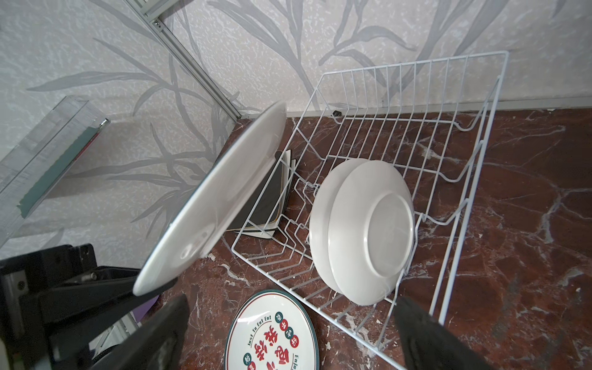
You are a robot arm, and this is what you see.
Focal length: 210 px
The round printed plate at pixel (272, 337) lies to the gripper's left.
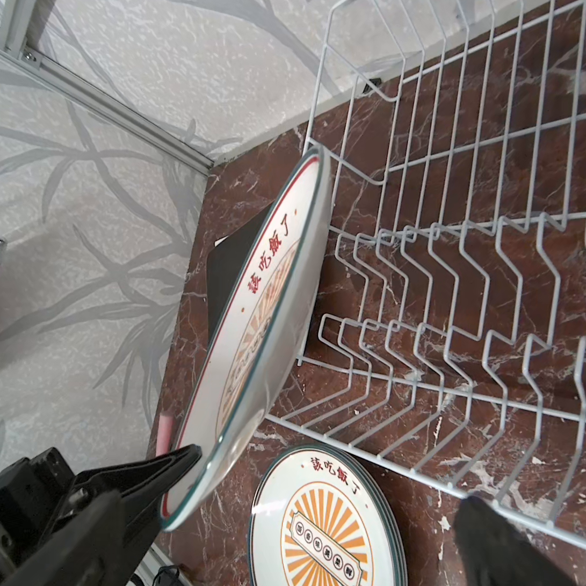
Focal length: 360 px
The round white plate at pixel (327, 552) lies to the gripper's right.
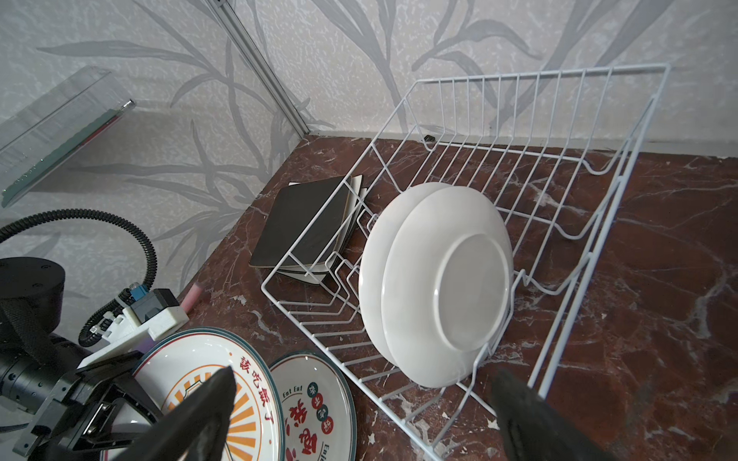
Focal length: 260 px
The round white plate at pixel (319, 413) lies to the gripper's left.
